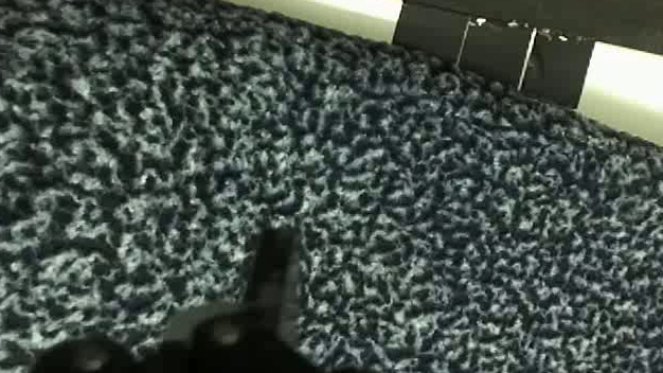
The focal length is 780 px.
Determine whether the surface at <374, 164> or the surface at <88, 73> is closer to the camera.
the surface at <88, 73>
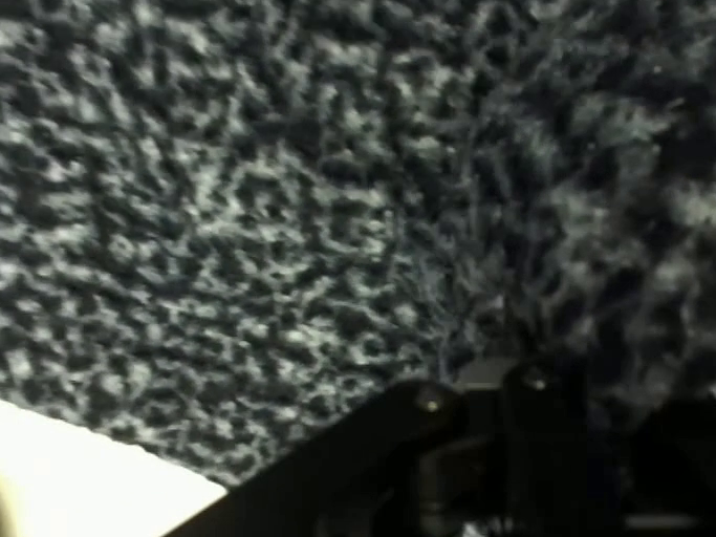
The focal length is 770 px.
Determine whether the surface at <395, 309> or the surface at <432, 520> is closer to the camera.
the surface at <432, 520>
